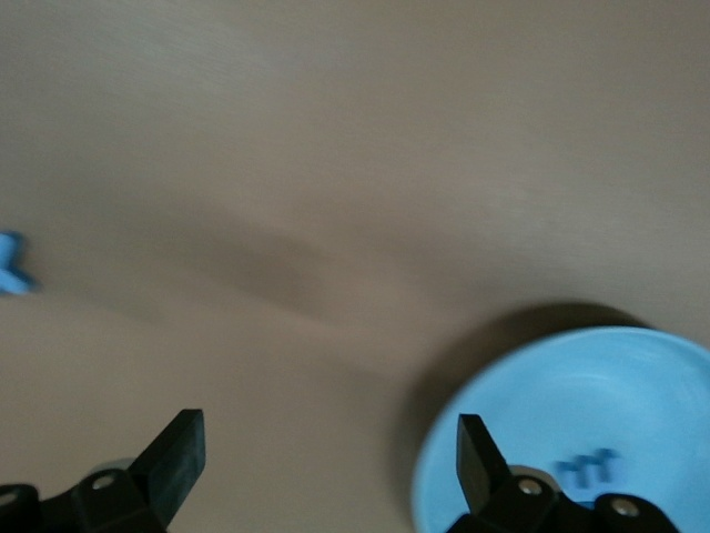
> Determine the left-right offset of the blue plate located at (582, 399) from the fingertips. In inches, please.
5.7 inches to the right
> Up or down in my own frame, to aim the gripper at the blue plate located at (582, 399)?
down
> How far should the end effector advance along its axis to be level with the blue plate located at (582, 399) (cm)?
9.1 centimetres
